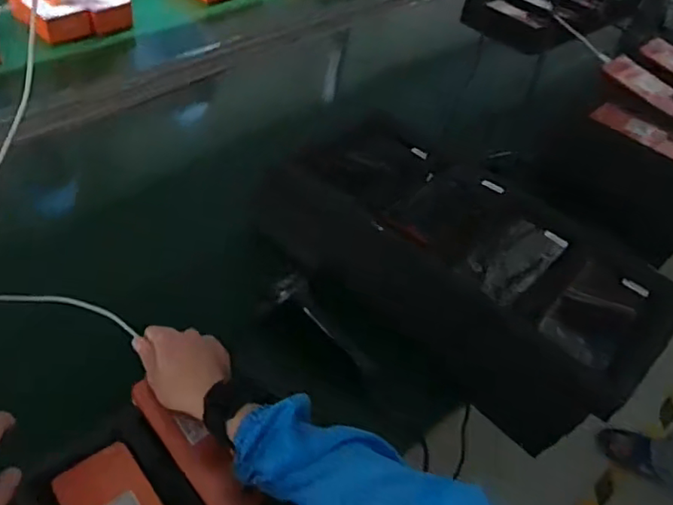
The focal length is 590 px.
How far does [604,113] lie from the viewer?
1.017m

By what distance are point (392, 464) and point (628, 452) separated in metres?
1.174

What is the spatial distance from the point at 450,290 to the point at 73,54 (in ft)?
3.409

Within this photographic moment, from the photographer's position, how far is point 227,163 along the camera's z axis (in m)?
2.111

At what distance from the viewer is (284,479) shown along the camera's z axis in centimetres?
49.2

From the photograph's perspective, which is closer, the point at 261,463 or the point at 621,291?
the point at 261,463

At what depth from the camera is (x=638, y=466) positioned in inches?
55.75

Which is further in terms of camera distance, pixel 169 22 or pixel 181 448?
pixel 169 22

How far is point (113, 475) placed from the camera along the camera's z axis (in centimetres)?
54.4

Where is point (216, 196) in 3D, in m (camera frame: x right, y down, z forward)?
(-0.412, -0.190, 1.965)

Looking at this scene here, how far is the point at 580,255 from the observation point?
81.5 centimetres

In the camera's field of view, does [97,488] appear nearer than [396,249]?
Yes

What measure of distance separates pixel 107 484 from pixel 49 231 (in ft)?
4.789

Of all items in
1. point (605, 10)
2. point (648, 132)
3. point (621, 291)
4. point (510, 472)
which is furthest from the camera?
point (605, 10)

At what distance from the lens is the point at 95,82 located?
1.382m

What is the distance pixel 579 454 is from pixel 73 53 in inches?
55.22

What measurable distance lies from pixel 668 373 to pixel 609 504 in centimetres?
34.9

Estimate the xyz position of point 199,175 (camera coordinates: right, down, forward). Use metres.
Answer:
(-0.513, -0.282, 2.138)

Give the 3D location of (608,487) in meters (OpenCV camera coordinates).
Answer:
(0.630, 0.555, 1.472)

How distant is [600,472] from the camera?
140.7 cm

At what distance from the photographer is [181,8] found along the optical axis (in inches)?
60.49

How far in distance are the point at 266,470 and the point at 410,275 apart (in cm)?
34.6

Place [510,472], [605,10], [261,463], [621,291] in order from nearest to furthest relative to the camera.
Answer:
[261,463] → [621,291] → [510,472] → [605,10]
